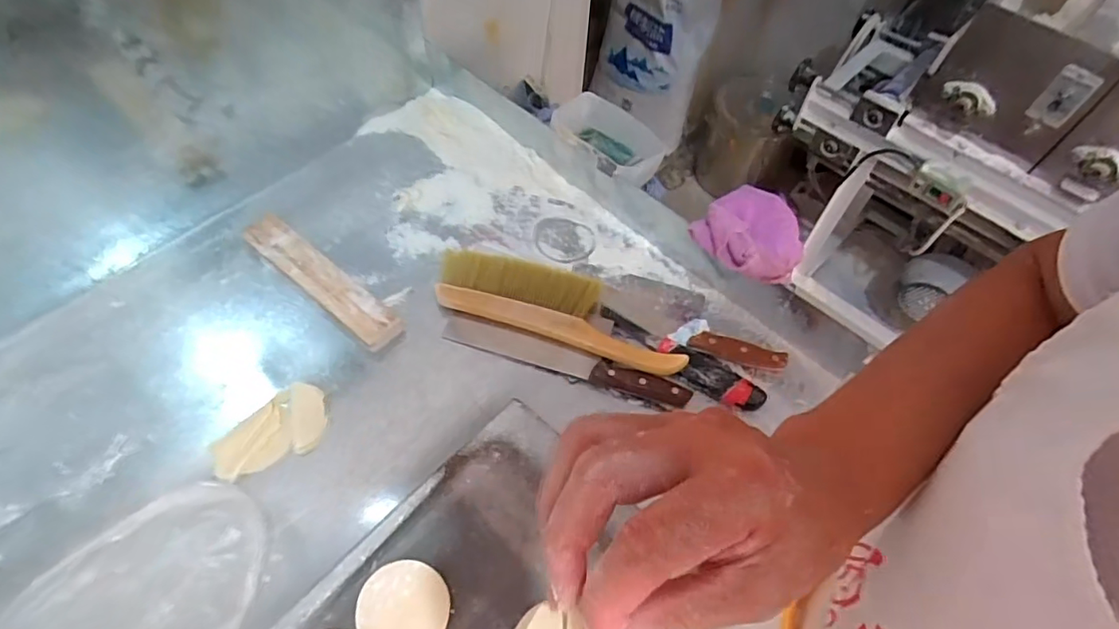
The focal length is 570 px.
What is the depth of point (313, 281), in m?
0.75
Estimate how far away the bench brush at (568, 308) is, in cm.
76.1
